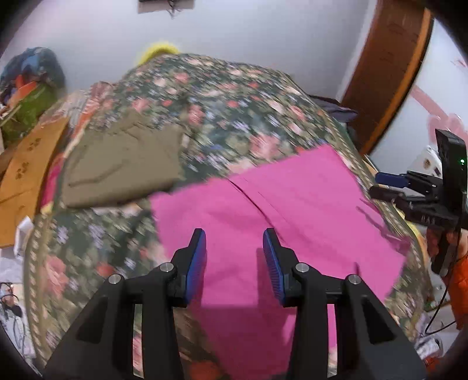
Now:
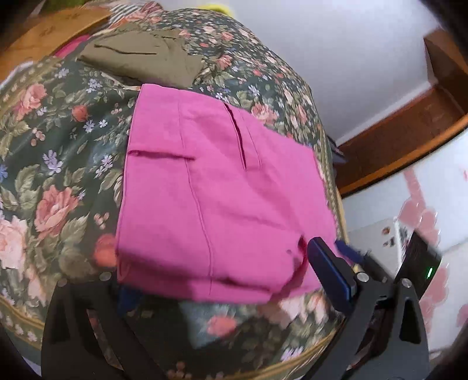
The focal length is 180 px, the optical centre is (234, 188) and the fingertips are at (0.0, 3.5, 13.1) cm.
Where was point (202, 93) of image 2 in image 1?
[198, 174]
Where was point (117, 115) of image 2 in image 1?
[137, 248]
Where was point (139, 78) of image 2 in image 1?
[130, 195]
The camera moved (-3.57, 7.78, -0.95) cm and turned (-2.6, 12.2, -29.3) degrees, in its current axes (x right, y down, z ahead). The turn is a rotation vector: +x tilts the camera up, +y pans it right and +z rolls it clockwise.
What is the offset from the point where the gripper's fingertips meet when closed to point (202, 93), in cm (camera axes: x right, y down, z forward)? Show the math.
In image 1: (198, 174)
Lens distortion: too large to triangulate
Estimated depth ≈ 25.6 cm
Right of the camera ≈ -5.2 cm
Down from the camera ≈ -15.2 cm
Offset = (right, down, depth) - fingertips = (-5.2, -15.2, 25.6) - (0.0, 3.5, 13.1) = (-5.2, -18.7, 12.5) cm
Is that point where the fingertips would close? no
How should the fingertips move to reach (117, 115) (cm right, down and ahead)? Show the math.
In image 1: (137, 248)
Lens distortion: too large to triangulate
Estimated depth ≈ 17.2 cm
Right of the camera ≈ -14.3 cm
Down from the camera ≈ -8.9 cm
Offset = (right, down, depth) - fingertips = (-14.3, -8.9, 17.2) - (0.0, 3.5, 13.1) = (-14.3, -12.4, 4.1) cm
Is that point where the fingertips would close? no
